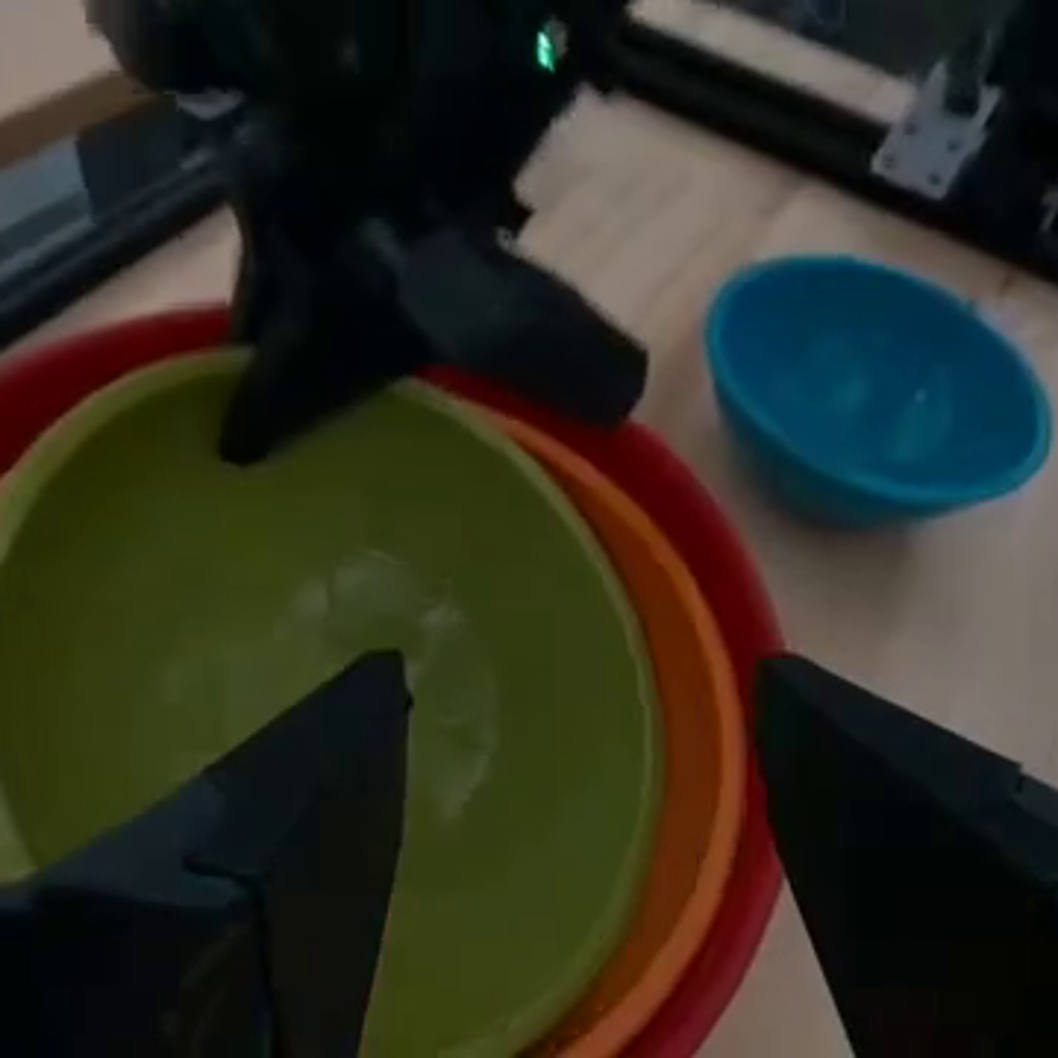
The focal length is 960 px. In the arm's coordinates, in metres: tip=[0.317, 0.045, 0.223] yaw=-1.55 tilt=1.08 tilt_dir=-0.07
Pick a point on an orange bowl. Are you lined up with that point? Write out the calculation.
Orange bowl: pixel (700, 733)
Spot straight below the gripper: (451, 1031)
Gap right in the picture ≈ 0.062 m
Gap up in the picture ≈ 0.072 m
Picture right, in the arm's axes = (cos(yaw), sin(yaw)) = (cos(-1.55), sin(-1.55)) = (0.021, -1.000)
Picture up, in the arm's axes = (-sin(yaw), cos(yaw)) = (1.000, 0.021)
Move = gap right · picture right + gap up · picture up = 0.062 · (0.021, -1.000) + 0.072 · (1.000, 0.021) = (0.073, -0.060) m
New position = tip + move = (0.317, 0.045) + (0.073, -0.060) = (0.390, -0.015) m
Distance to move = √(0.073² + (-0.060)²) = 0.094 m
Lined up (within 0.02 m)? 0.094 ≥ 0.02, so no
